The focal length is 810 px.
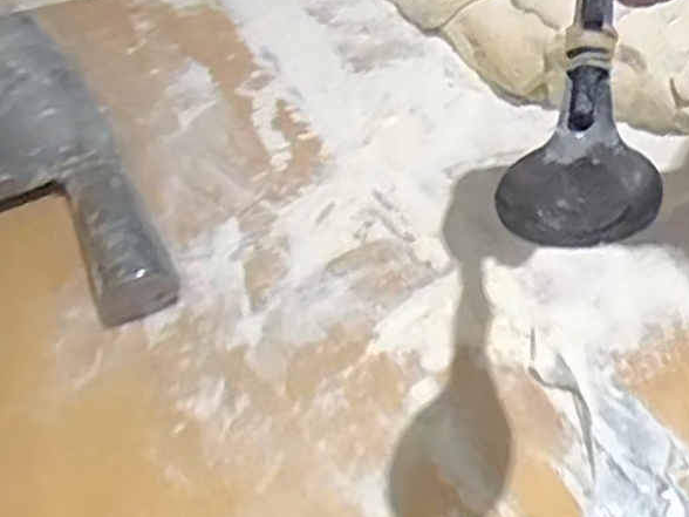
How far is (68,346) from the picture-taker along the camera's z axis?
353 millimetres

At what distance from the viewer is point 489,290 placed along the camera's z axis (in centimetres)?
35.1

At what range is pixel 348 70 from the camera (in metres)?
0.491

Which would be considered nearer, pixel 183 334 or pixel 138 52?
pixel 183 334

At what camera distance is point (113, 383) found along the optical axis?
34.1 centimetres

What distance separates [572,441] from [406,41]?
0.985 ft

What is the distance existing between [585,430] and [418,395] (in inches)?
2.53

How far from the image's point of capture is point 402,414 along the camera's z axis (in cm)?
31.3

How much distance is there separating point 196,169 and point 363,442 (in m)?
0.193

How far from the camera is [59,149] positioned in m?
0.439

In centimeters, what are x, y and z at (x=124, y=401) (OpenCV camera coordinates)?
(-8.6, 5.6, 33.6)

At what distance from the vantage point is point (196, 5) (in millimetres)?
553

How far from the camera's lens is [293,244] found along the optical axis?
38.8 centimetres

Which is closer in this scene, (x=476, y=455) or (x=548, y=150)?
(x=548, y=150)

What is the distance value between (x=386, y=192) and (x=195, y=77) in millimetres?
159

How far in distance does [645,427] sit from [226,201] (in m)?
0.228

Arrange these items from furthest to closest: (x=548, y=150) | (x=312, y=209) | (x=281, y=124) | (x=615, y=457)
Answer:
(x=281, y=124), (x=312, y=209), (x=615, y=457), (x=548, y=150)

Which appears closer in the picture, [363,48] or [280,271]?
[280,271]

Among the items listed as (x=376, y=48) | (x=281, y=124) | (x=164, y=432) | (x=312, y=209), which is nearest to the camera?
(x=164, y=432)

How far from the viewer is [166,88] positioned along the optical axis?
0.486m

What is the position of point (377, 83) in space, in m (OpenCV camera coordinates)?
(0.020, -0.105, 0.478)

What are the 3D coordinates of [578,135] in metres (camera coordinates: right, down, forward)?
(0.069, -0.036, 0.232)

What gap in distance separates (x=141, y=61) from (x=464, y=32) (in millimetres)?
203
